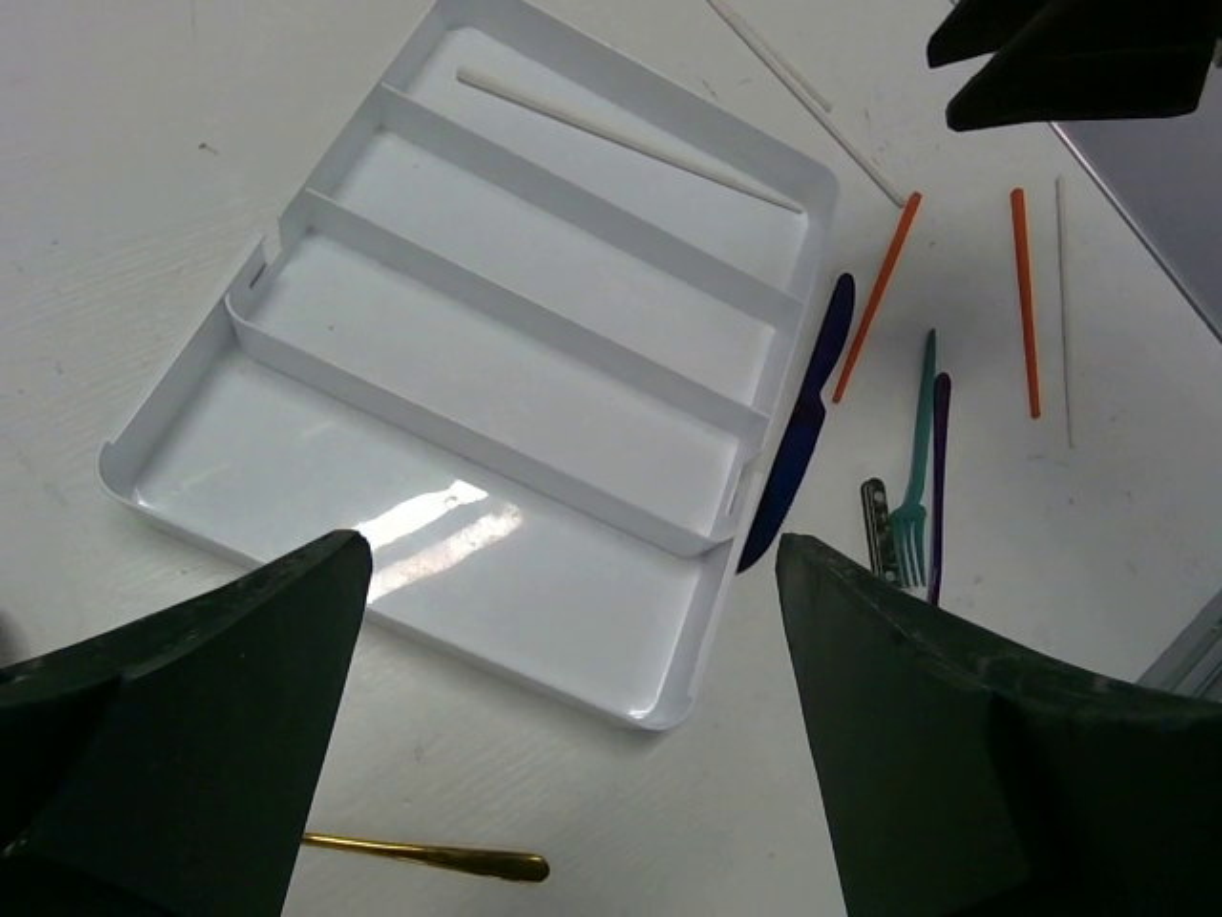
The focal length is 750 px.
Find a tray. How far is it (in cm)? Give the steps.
Position in the image: (506, 354)
Endpoints: (279, 239), (766, 446)
Size in the image = √((766 - 279)² + (446 - 239)²) = 529 px
True size ≈ 27.0 cm
Depth = focal length · true size / size in the image = 750 · 27.0 / 529 = 38.3 cm
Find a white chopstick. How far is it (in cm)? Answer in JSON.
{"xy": [468, 77], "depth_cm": 45.0}
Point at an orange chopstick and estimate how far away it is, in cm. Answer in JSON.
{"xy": [913, 201], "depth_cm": 52.5}
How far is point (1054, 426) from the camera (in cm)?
49.7
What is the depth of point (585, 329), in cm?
39.4
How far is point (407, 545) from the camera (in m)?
0.356
